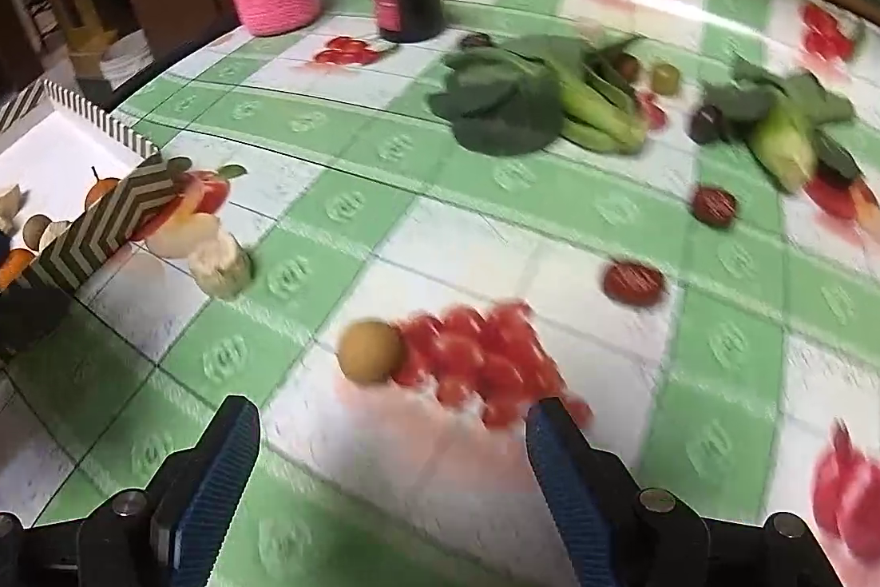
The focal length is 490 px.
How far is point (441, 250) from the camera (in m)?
0.221
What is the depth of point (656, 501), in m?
0.070
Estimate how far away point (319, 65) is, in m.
0.354
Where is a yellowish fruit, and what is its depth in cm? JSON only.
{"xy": [372, 351], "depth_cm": 17.2}
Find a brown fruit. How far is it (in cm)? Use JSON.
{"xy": [629, 283], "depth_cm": 18.2}
